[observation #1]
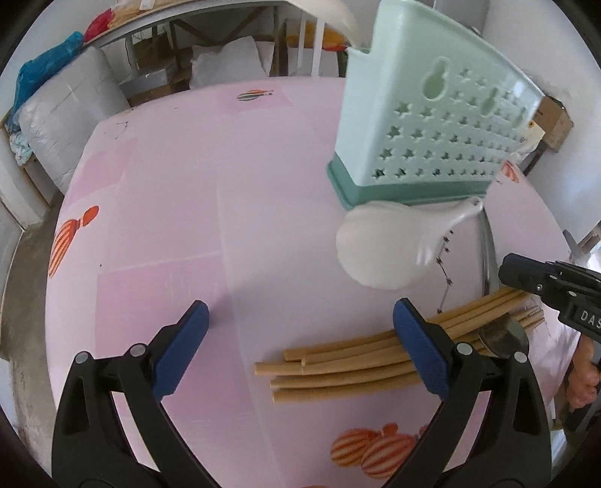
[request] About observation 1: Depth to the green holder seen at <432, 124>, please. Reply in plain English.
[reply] I'd say 11.3 centimetres.
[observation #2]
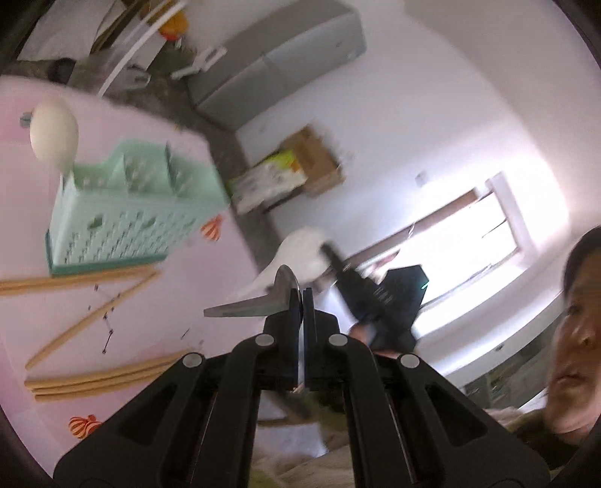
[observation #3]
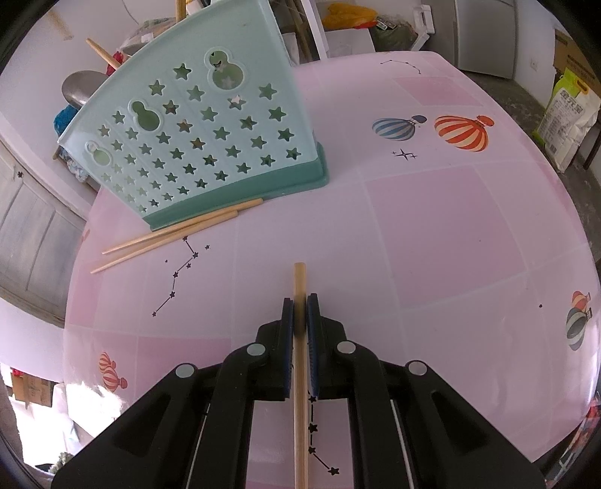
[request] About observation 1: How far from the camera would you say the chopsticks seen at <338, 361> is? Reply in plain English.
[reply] It's 10.1 centimetres away.
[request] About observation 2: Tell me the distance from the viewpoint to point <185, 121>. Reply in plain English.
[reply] 142.4 centimetres or so.
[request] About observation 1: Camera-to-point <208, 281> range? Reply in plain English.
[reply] 12.6 centimetres or so.
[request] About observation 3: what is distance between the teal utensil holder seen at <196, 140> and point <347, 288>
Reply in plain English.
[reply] It's about 13.4 centimetres.
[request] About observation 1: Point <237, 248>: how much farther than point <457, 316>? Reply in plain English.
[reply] It's 3.6 centimetres farther away.
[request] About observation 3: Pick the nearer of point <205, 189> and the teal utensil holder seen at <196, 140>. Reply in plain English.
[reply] The teal utensil holder seen at <196, 140>, it seems.
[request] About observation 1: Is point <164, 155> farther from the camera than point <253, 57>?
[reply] no
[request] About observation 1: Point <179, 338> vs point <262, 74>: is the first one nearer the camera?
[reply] yes
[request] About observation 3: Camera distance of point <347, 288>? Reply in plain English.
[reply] The camera is 13.0 centimetres from point <347, 288>.
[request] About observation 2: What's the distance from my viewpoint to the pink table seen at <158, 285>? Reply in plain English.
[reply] Maybe 25.8 centimetres.
